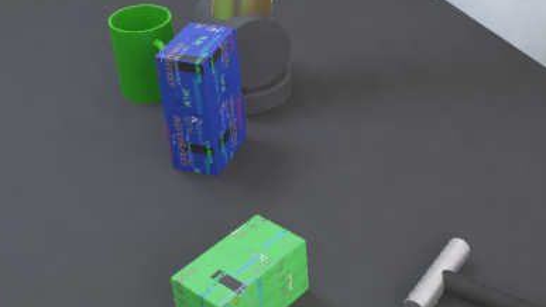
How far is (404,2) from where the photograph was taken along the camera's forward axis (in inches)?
59.32

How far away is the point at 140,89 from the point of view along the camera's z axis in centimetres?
127.5

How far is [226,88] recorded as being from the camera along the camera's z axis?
3.636ft

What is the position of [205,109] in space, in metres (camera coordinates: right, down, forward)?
(-0.081, -0.054, 1.072)

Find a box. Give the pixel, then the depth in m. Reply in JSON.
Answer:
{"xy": [240, 285], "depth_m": 0.866}

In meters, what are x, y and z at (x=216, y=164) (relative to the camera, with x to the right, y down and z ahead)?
(-0.070, 0.013, 1.120)

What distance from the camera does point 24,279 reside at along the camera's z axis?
3.297ft

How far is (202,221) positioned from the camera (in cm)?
106.0

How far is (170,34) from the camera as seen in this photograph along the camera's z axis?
1.253m

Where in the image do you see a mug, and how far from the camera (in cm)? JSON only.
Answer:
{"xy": [140, 49], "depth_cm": 123.6}

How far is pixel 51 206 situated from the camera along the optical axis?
110.8cm

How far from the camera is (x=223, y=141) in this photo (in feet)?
3.702

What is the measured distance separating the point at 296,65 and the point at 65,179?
1.295 ft
